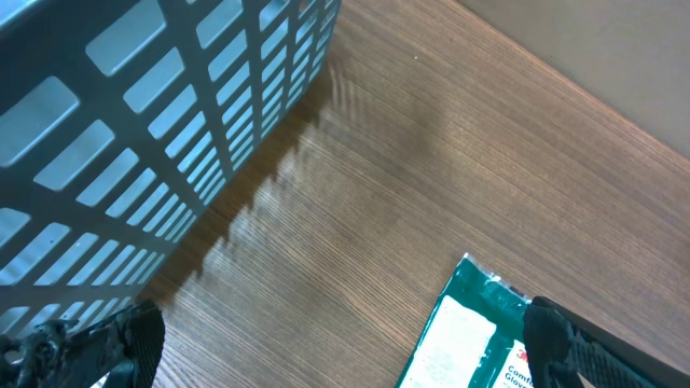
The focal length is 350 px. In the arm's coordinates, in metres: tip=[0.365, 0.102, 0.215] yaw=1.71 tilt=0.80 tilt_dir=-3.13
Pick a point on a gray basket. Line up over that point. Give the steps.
Gray basket: pixel (152, 85)
Where the gripper would land: (311, 315)
Offset right in the picture ≈ -0.069 m
Offset up in the picture ≈ 0.078 m
Picture right, in the arm's axes = (cos(yaw), sin(yaw)) = (cos(1.71), sin(1.71)) = (-0.139, 0.990)
Picture up, in the arm's axes = (-sin(yaw), cos(yaw)) = (-0.990, -0.139)
Move = offset right × picture right + offset up × picture up = -0.069 × (-0.139, 0.990) + 0.078 × (-0.990, -0.139) = (-0.068, -0.079) m
Goal = tip + move = (0.365, 0.102) + (-0.068, -0.079) = (0.297, 0.023) m
Distance to move = √((-0.068)² + (-0.079)²) = 0.104 m
Already lined up (within 0.02 m)? 0.104 ≥ 0.02, so no
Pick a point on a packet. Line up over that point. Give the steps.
Packet: pixel (470, 355)
Where the gripper would land: (311, 315)
Offset right in the picture ≈ 0.146 m
Offset up in the picture ≈ -0.034 m
Picture right, in the arm's axes = (cos(yaw), sin(yaw)) = (cos(1.71), sin(1.71)) = (-0.139, 0.990)
Picture up, in the arm's axes = (-sin(yaw), cos(yaw)) = (-0.990, -0.139)
Move = offset right × picture right + offset up × picture up = 0.146 × (-0.139, 0.990) + (-0.034) × (-0.990, -0.139) = (0.013, 0.149) m
Goal = tip + move = (0.365, 0.102) + (0.013, 0.149) = (0.378, 0.251) m
Distance to move = √(0.013² + 0.149²) = 0.150 m
Already lined up (within 0.02 m)? 0.150 ≥ 0.02, so no
